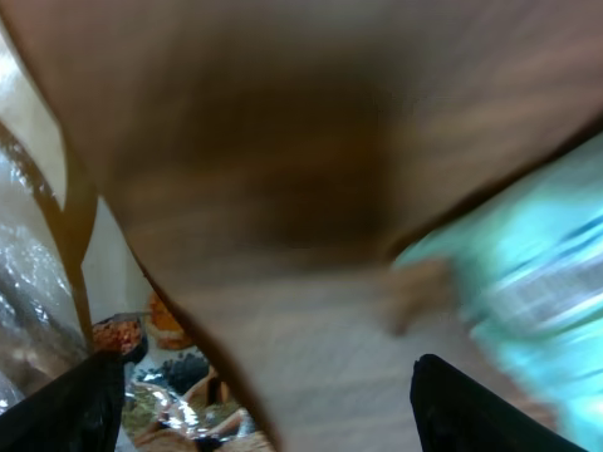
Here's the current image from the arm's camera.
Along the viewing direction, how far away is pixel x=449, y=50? Approx. 8.6 cm
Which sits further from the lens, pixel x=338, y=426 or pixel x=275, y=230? Pixel x=338, y=426
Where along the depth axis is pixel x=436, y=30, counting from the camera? Approx. 8.5 cm
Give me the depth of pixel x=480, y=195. Approx. 9.7 cm
